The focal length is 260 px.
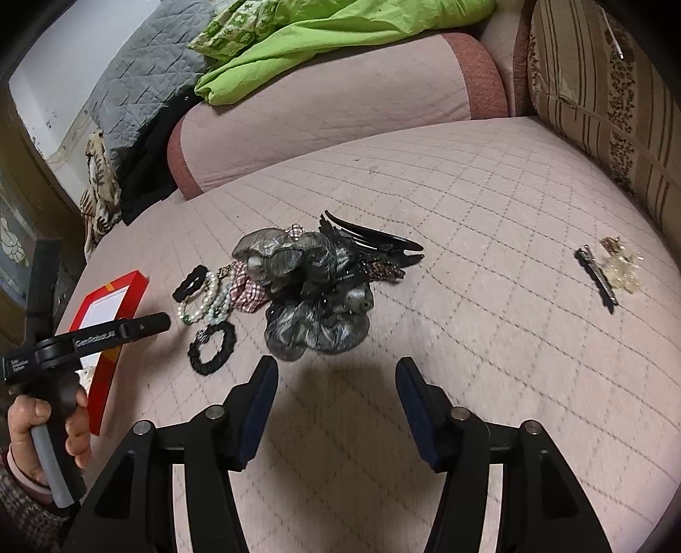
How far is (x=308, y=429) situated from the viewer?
0.512 feet

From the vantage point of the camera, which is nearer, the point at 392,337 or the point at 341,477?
the point at 341,477

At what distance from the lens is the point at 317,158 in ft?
1.31

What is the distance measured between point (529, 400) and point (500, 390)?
22 millimetres

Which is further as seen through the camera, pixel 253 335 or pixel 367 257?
pixel 253 335

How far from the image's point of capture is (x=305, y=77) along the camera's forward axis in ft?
1.21

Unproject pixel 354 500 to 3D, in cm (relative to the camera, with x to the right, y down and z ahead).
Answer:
(1.1, 12.2, 11.8)

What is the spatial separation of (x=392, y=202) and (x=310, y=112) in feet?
1.00

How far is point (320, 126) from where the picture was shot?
42.7cm

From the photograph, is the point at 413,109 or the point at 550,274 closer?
the point at 550,274

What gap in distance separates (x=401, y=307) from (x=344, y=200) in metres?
0.16

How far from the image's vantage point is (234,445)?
0.06m

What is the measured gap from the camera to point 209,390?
0.20 metres

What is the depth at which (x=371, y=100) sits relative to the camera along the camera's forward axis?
1.249 feet

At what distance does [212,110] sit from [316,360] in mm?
576

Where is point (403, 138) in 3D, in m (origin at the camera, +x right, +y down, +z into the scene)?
(0.111, -0.257, 0.367)

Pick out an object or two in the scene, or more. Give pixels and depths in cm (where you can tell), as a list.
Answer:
- grey organza scrunchie [315, 289]: 15.5 cm
- small black scrunchie [213, 349]: 22.5 cm
- striped cushion [596, 106]

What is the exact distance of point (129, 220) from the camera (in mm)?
584
